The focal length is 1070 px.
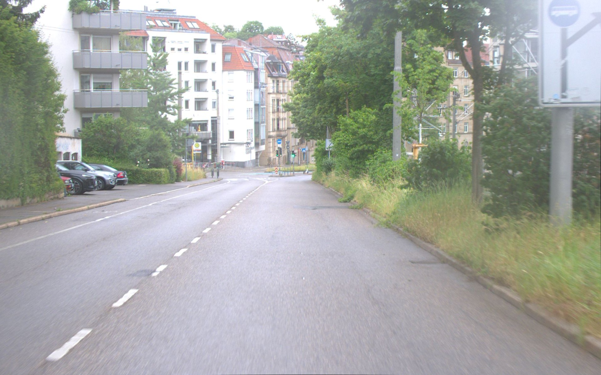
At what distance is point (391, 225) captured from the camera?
85.0 ft

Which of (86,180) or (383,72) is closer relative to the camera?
(383,72)

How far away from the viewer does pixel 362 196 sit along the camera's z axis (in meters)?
41.8

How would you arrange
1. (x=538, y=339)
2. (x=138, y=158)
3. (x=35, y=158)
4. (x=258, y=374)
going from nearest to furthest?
(x=258, y=374), (x=538, y=339), (x=35, y=158), (x=138, y=158)

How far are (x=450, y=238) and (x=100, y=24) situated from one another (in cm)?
6139

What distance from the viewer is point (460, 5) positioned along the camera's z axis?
19530 mm

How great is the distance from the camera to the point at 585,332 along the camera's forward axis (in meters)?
9.23

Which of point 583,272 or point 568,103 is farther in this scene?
point 568,103

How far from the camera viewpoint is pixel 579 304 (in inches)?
393

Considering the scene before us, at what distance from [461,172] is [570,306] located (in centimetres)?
1441

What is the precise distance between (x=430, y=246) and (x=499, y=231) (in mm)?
4573

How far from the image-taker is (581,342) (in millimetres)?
9285

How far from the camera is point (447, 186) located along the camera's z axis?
24.1 m

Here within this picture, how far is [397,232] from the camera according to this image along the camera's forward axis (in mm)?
23204

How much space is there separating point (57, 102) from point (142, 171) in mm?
34699

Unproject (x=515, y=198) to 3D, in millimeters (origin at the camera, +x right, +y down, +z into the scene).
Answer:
(3144, 215, 15563)

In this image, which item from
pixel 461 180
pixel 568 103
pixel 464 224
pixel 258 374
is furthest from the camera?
pixel 461 180

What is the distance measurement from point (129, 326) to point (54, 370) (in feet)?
6.76

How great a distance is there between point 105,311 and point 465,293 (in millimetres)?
4345

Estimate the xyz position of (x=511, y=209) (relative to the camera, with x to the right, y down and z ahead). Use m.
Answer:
(2.97, 0.36, 15.01)

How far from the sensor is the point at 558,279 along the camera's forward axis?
10339 millimetres

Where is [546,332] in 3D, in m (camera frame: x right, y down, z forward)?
(2.28, 1.36, 9.85)

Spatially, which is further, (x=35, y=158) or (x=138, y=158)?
(x=138, y=158)
